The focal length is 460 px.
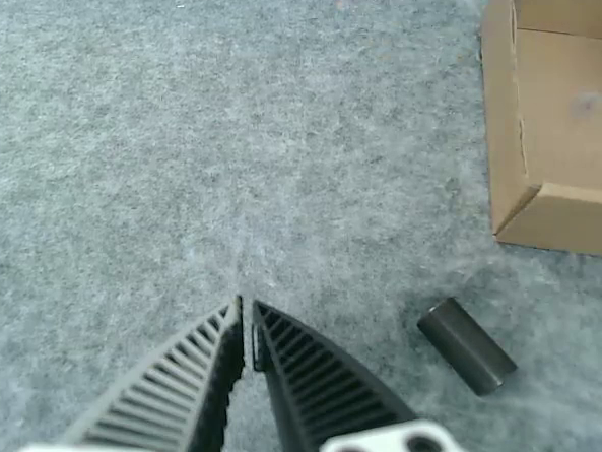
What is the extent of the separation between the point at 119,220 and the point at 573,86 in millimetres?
264

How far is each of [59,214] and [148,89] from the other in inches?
3.51

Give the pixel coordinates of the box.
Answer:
[567, 217]

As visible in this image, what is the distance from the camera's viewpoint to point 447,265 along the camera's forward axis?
0.719ft

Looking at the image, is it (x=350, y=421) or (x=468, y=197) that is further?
(x=468, y=197)

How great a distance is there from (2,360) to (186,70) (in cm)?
18.2

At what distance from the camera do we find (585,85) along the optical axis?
0.270 meters

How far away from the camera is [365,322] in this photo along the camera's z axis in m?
0.208

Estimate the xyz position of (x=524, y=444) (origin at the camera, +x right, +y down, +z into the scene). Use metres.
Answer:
(0.090, 0.088, 0.185)

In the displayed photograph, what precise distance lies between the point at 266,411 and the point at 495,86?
19.7 centimetres

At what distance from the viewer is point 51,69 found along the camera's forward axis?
278mm

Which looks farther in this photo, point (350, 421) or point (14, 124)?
point (14, 124)

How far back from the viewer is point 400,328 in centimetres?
20.7

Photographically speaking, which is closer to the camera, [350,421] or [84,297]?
[350,421]

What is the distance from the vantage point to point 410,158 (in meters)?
0.247

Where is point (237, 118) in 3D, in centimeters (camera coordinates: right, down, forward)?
(-3.6, -6.1, 26.0)

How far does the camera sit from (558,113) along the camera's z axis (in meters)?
0.262

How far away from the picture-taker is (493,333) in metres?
0.203
